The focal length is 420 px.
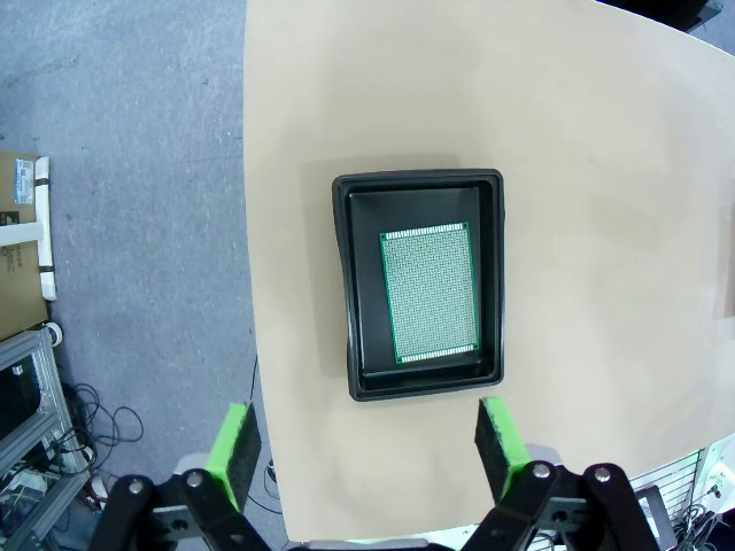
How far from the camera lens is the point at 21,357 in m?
0.92

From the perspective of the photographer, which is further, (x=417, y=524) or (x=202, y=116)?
(x=202, y=116)

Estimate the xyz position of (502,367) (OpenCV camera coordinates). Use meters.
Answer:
(0.120, 0.078, 0.353)

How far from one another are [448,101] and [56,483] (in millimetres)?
1599

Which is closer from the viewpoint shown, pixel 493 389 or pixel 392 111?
pixel 392 111

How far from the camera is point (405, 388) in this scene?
35.0cm

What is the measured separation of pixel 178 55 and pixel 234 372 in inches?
40.38

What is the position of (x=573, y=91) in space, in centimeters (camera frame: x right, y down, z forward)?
(20.3, -18.8, 34.5)

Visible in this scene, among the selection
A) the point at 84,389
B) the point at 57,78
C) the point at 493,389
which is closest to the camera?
the point at 493,389

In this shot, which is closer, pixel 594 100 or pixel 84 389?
pixel 594 100

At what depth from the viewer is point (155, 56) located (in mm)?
1046

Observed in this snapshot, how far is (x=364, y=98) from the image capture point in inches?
12.96

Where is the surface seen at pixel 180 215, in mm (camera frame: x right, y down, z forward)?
(-568, -199, 1154)

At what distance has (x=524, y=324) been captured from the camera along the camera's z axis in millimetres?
380

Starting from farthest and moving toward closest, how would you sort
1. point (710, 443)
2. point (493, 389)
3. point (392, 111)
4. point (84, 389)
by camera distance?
point (84, 389), point (710, 443), point (493, 389), point (392, 111)

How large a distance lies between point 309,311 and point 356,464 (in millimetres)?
166

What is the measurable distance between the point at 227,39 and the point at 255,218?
1.05 m

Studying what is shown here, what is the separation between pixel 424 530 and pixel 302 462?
0.17 m

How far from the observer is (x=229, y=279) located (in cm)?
120.4

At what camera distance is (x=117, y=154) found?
1093 millimetres

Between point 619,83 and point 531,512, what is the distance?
0.44 metres

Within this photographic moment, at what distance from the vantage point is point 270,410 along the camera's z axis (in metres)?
0.37

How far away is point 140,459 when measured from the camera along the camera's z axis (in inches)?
50.79
